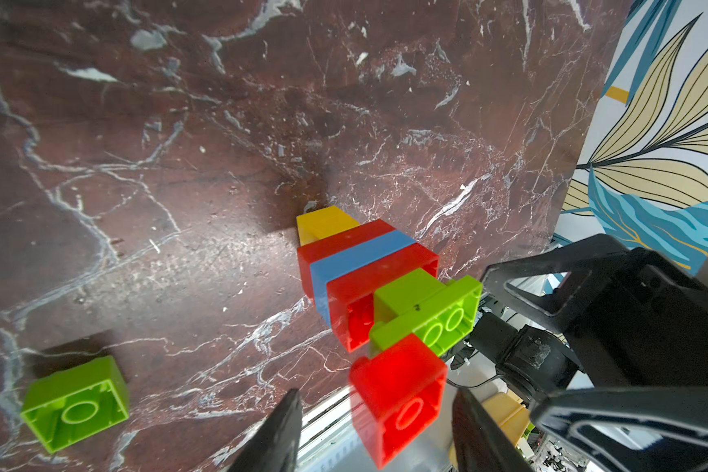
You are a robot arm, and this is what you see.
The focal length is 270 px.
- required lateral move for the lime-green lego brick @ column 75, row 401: Left.
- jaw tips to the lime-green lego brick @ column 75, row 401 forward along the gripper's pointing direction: 1.2 inches.
